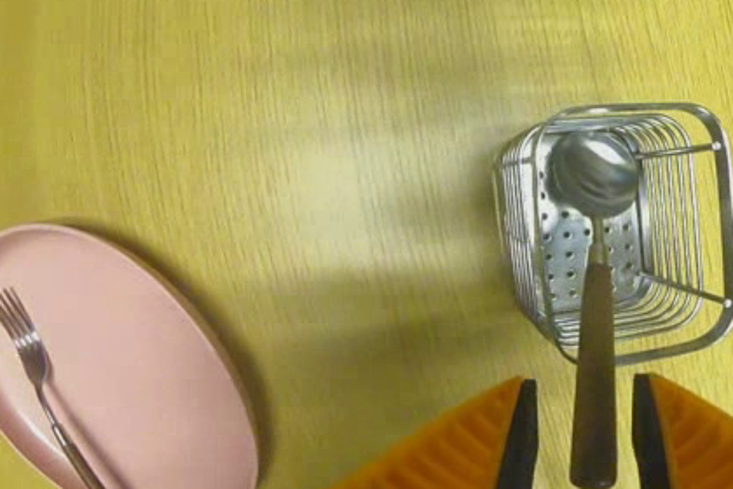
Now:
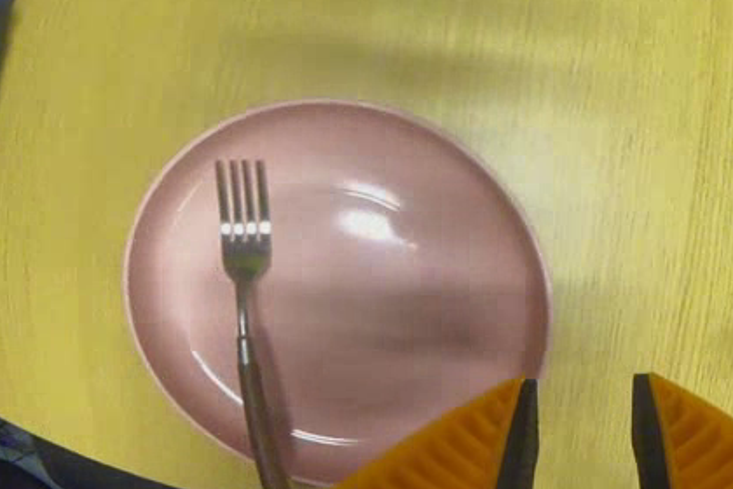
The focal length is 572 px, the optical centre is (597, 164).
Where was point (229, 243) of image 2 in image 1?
[23, 354]
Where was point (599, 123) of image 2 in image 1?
[235, 160]
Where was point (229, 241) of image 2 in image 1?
[22, 352]
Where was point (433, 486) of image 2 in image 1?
on the gripper
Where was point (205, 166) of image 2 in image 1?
out of view
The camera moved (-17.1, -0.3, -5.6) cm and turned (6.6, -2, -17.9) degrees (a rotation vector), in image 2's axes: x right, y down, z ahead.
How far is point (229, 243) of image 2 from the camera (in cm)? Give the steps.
Match in image 1: (23, 354)
Lens distortion: too large to triangulate
Estimated depth ≈ 23.2 cm
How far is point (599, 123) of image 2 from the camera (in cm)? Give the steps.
Match in image 1: (235, 160)
Lens distortion: too large to triangulate
Estimated depth ≈ 31.4 cm
